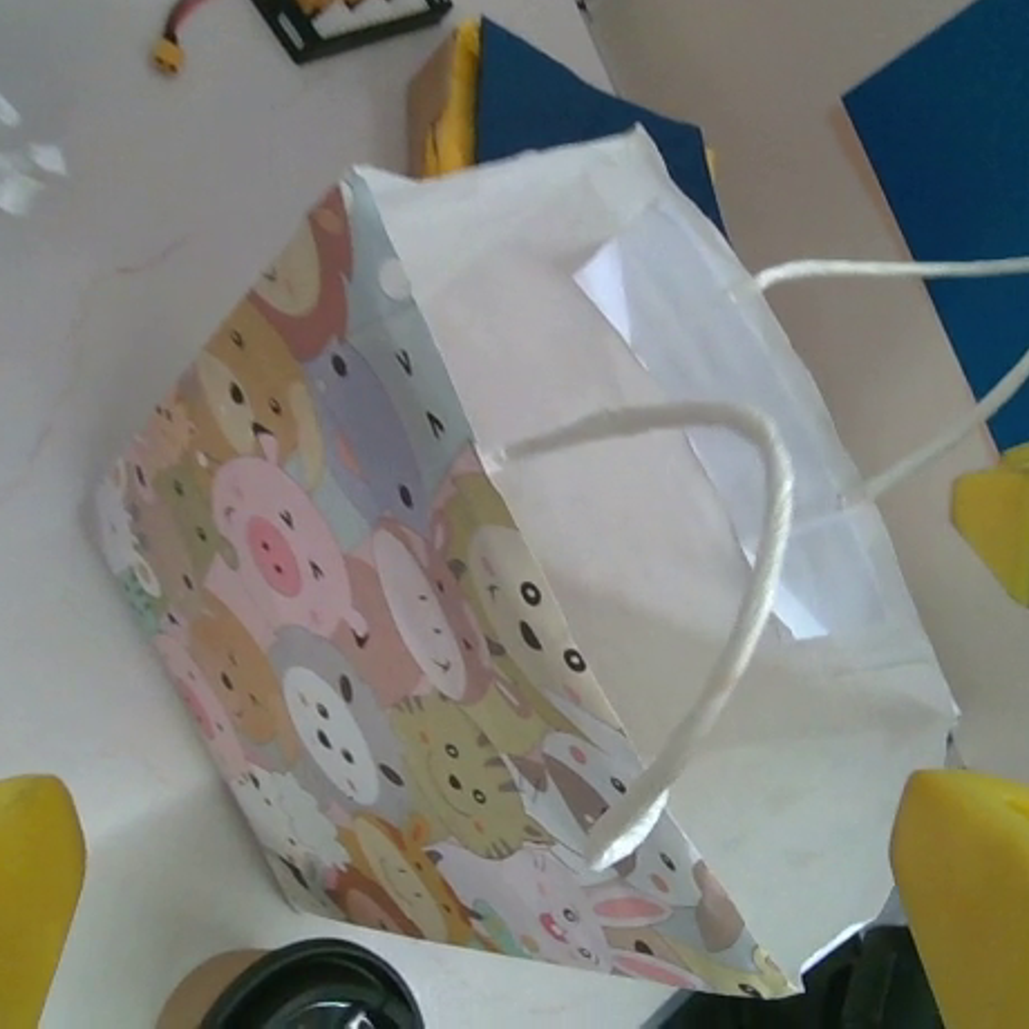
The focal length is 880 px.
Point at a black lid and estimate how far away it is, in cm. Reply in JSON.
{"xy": [318, 983], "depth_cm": 29.1}
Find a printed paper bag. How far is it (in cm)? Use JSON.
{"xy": [417, 546], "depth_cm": 21.3}
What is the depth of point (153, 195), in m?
0.460
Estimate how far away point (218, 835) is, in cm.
38.7
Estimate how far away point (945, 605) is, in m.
0.705
